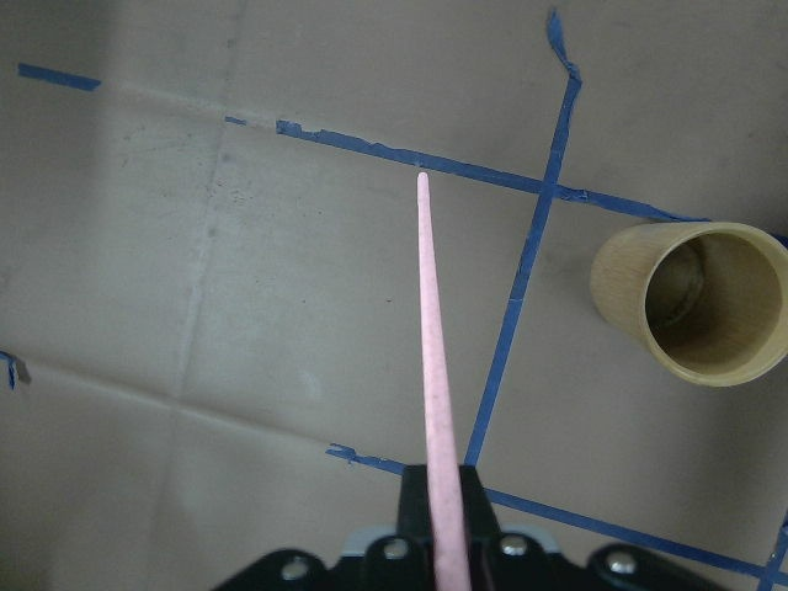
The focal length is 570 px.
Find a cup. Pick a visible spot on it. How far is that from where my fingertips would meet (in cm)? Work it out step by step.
Where the fingertips would meet: at (439, 505), depth: about 16.0 cm
Cup: at (696, 288), depth: about 39.6 cm
Forward = object depth - fingertip depth = 39.6 - 16.0 = 23.6 cm
Right of the fingertips: about 19.5 cm
Down from the fingertips: about -6.2 cm
Total distance = sqrt(forward^2 + right^2 + down^2) = sqrt(23.6^2 + 19.5^2 + (-6.2)^2) = 31.2 cm
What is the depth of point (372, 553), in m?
0.111
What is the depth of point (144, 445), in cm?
48.2
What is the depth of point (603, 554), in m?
0.108
